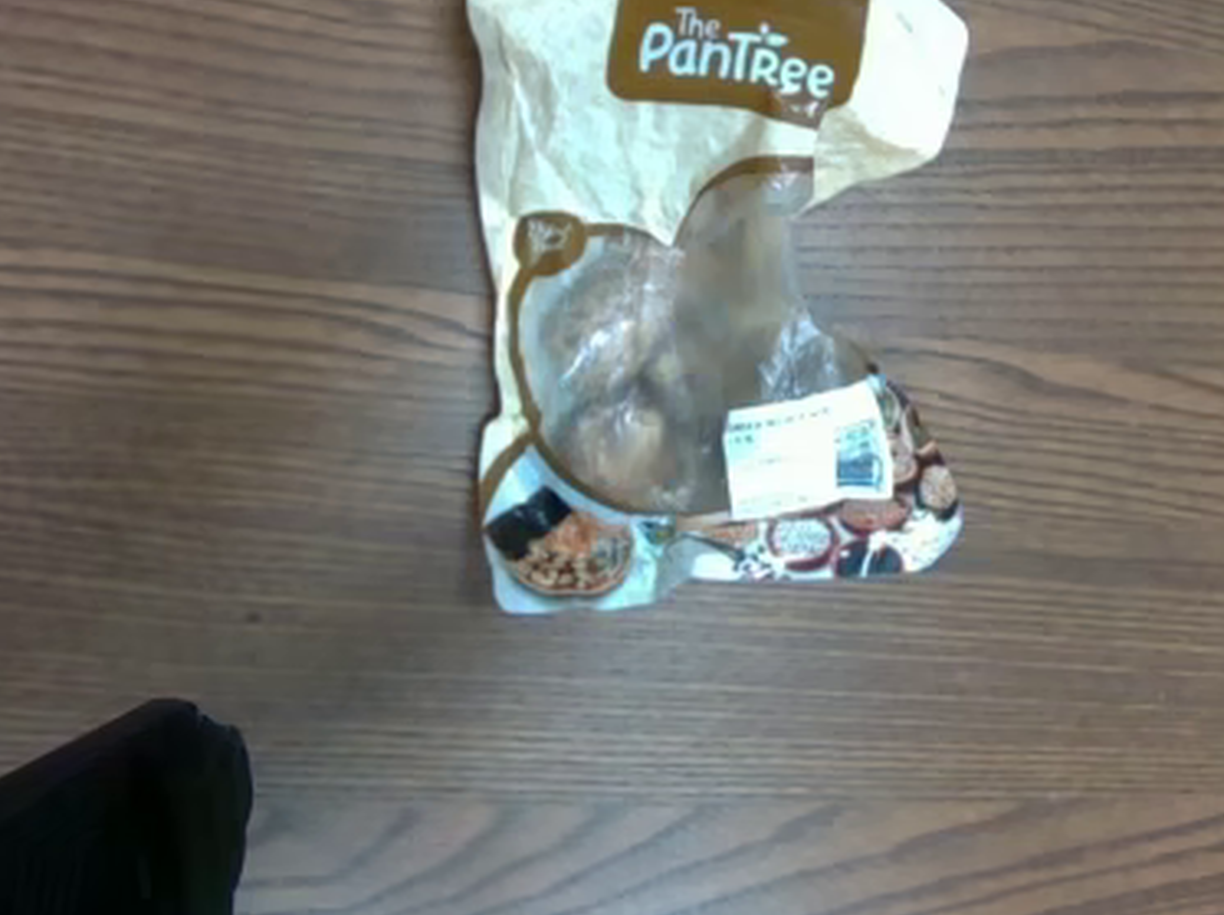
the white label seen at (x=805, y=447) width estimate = 31 millimeters
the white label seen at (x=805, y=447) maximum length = 46 millimeters
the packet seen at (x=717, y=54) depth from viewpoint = 289 millimeters
